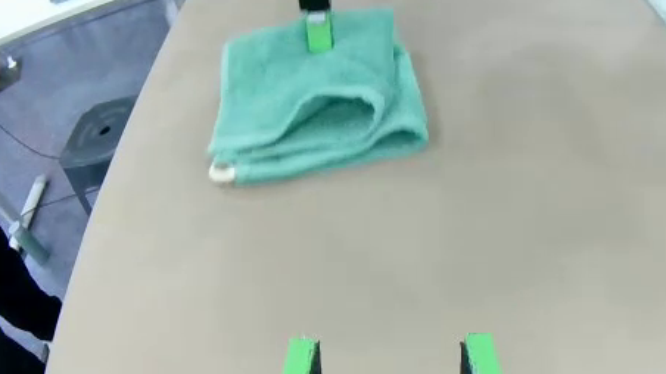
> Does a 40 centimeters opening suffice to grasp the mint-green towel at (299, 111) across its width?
yes
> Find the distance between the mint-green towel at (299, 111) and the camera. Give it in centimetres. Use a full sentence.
From the look of it, the mint-green towel at (299, 111) is 43.4 centimeters from the camera.
